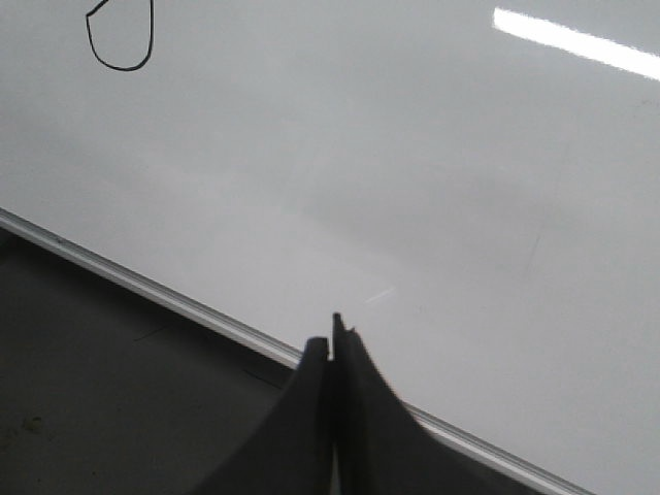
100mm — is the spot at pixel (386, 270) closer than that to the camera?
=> No
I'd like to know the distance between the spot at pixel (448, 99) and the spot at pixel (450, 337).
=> 161mm
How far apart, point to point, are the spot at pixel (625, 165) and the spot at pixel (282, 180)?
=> 212mm
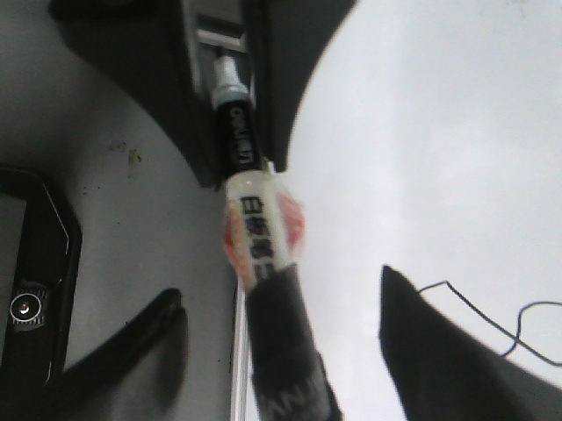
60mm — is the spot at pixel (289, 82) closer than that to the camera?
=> No
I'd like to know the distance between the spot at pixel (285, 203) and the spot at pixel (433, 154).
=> 224mm
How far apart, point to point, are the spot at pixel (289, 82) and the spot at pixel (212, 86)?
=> 42mm
